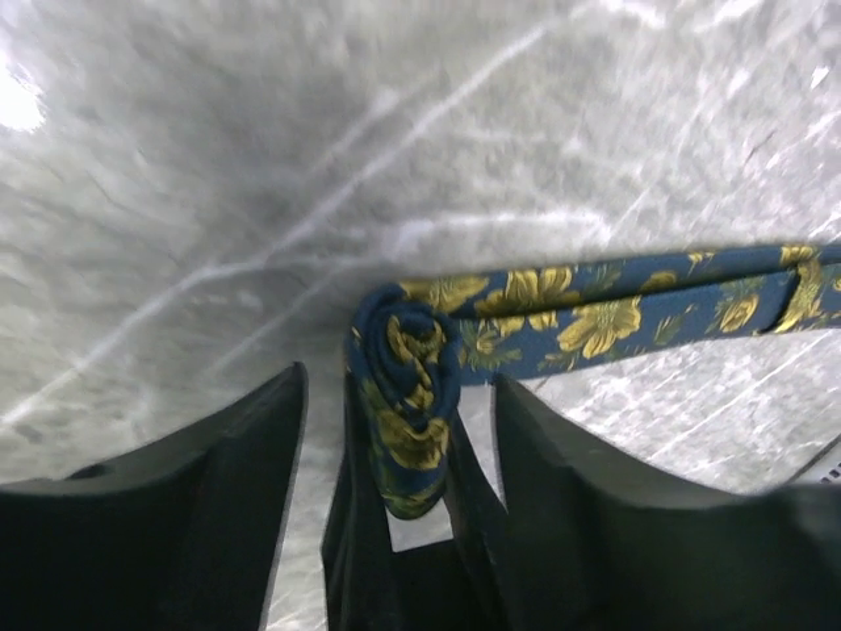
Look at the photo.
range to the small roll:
146 millimetres
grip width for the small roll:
28 millimetres
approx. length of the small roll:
75 millimetres
